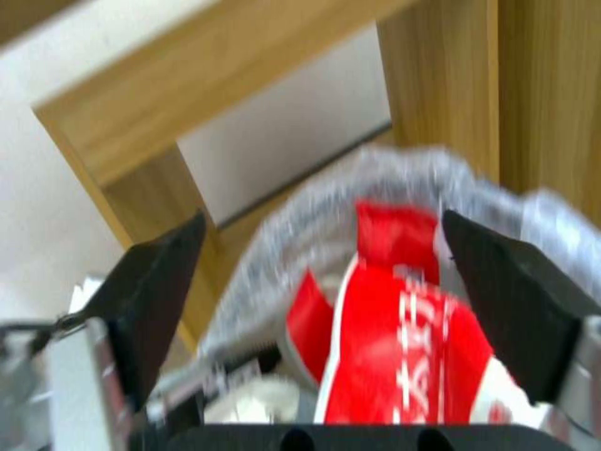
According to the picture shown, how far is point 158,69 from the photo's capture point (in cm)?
37.8

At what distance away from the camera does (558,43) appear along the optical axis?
1.570ft

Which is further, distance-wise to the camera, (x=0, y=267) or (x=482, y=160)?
(x=0, y=267)

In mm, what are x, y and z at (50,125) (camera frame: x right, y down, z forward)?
(-297, -86, 355)

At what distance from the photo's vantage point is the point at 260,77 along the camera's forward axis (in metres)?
0.410

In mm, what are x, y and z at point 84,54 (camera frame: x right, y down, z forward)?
(-571, -331, 790)

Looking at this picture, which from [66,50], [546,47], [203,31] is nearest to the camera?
[203,31]

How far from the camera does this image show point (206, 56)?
0.387m

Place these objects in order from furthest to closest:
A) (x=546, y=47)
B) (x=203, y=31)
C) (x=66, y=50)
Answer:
1. (x=66, y=50)
2. (x=546, y=47)
3. (x=203, y=31)

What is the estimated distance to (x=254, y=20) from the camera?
38.4 centimetres

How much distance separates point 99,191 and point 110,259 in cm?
73.3

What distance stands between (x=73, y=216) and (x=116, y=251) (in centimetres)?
14.3

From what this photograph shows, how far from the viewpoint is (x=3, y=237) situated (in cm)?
91.2

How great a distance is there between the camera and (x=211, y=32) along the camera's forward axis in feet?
1.242

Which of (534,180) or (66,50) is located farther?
(66,50)

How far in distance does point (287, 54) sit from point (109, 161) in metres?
0.256

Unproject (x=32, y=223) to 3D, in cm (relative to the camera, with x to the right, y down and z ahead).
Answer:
(-81.8, -0.1, 91.6)

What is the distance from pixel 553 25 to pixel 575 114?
4.39 inches

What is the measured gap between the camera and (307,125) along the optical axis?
999 millimetres

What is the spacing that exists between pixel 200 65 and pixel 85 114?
5.73 inches

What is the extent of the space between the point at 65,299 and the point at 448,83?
4.078 feet

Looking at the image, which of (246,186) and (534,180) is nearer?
(534,180)

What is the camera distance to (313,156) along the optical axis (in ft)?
3.387
